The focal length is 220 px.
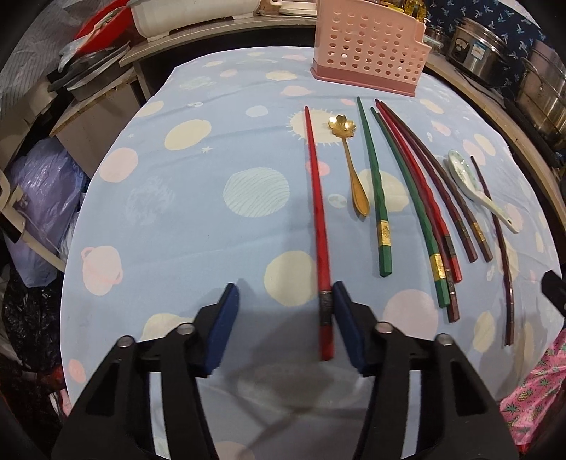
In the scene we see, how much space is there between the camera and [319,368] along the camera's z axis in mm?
104

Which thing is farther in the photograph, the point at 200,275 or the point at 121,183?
the point at 121,183

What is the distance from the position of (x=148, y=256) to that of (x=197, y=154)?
0.101 metres

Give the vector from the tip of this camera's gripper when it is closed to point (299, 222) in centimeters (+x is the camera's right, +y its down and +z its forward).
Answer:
(1.1, -4.0, 1.8)

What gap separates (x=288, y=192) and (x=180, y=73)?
372mm

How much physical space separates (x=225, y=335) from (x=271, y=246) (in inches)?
2.60

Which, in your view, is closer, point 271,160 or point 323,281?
point 323,281

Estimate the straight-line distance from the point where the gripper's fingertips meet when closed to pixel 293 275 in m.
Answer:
0.009

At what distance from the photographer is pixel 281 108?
0.220m

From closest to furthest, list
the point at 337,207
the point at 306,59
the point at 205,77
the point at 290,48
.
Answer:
the point at 337,207
the point at 205,77
the point at 306,59
the point at 290,48

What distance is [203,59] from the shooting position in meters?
0.340

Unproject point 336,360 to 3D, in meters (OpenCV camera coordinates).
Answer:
(0.030, 0.075, 0.106)

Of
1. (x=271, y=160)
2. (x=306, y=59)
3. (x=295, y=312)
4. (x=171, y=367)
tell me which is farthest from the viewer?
(x=306, y=59)

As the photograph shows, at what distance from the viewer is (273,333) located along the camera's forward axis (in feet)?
0.374

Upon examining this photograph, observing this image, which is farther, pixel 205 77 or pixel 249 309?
pixel 205 77

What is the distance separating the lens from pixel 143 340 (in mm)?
105

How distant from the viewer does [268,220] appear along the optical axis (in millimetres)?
149

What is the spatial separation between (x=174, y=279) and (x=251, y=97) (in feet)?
0.746

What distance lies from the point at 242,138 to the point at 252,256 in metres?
0.118

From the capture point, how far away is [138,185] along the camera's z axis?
0.537ft

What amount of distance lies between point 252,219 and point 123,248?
0.104 metres

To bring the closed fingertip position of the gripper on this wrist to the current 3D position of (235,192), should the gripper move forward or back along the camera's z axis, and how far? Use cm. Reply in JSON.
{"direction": "forward", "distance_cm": 3.0}

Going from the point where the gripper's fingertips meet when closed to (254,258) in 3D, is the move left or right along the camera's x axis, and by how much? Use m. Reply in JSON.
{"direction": "left", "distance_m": 0.018}

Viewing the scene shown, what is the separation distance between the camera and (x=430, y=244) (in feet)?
0.452

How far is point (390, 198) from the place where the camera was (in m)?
0.162

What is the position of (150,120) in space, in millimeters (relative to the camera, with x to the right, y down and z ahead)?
(-171, -140, 216)

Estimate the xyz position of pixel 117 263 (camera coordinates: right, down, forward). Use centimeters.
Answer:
(-12.5, 2.5, 12.9)
